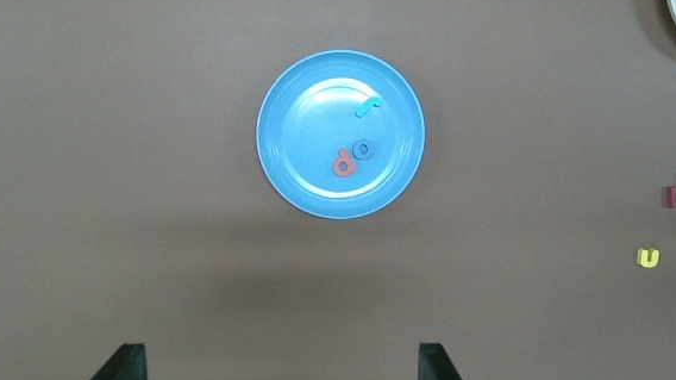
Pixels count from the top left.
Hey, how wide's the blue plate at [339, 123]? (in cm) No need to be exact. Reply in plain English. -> In reality, the blue plate at [339, 123] is 20 cm wide.
